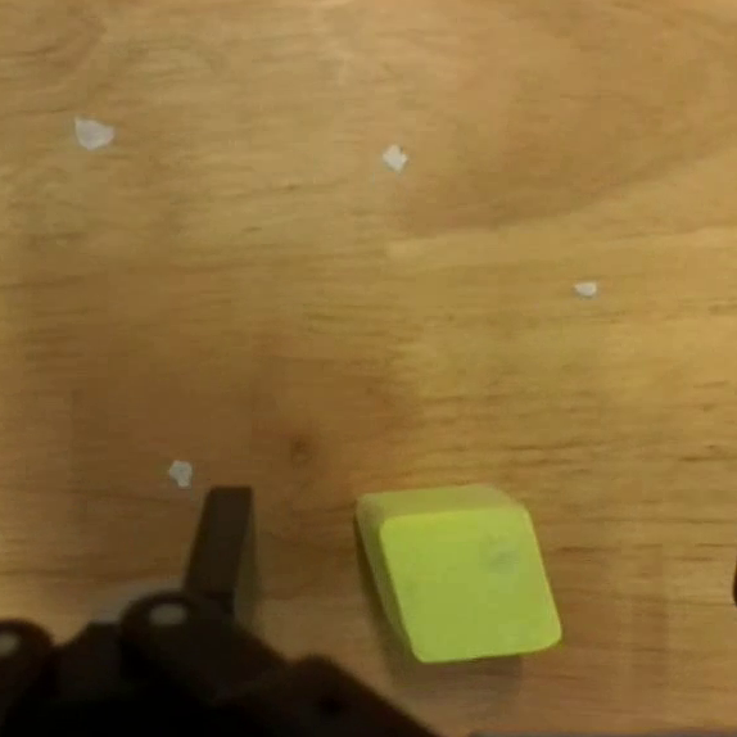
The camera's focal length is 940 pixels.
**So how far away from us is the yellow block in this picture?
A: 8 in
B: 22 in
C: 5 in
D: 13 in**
A

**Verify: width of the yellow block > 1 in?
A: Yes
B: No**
A

